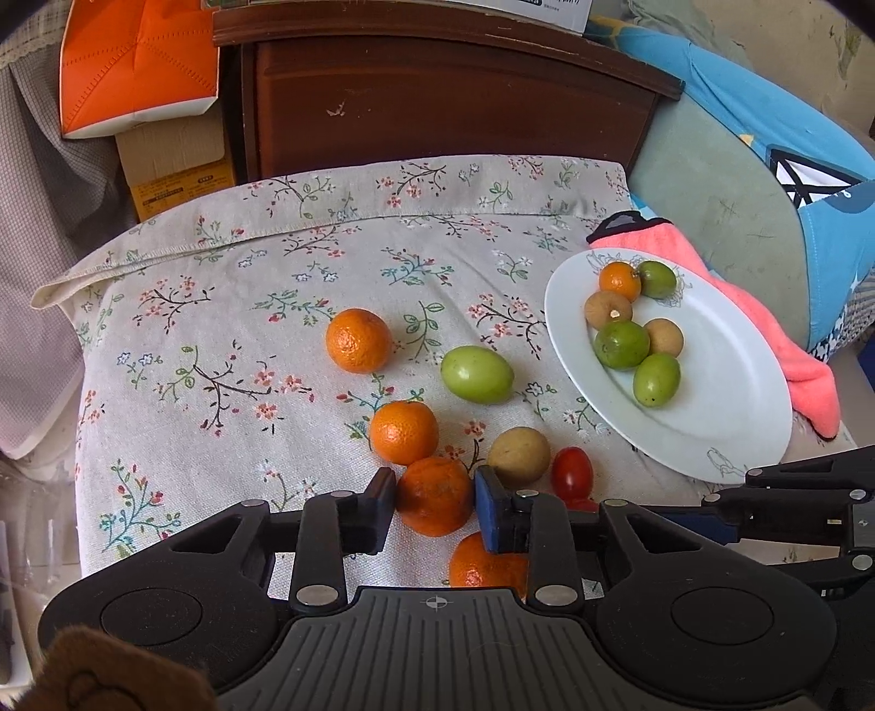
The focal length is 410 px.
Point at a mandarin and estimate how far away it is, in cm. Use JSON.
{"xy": [435, 495], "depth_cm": 14.1}
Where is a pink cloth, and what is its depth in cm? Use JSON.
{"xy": [788, 350], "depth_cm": 25.8}
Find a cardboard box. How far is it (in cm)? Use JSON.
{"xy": [175, 159], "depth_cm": 32.0}
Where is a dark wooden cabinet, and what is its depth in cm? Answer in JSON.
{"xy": [438, 99], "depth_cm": 28.9}
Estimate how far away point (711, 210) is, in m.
0.37
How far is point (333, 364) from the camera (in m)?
0.21
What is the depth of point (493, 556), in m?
0.14
